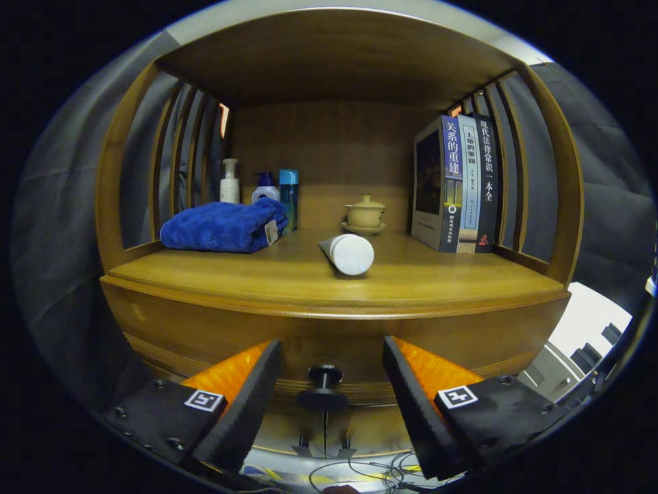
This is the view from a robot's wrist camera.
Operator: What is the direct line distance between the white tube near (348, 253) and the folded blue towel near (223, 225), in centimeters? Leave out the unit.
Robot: 16.8
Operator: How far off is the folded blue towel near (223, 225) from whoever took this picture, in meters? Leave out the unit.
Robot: 0.261
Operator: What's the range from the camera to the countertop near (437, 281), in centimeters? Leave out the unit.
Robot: 18.5
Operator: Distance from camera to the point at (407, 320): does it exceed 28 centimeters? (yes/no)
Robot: No
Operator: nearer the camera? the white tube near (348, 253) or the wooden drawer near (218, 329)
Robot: wooden drawer
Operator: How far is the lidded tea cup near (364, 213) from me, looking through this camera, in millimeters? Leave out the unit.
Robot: 399
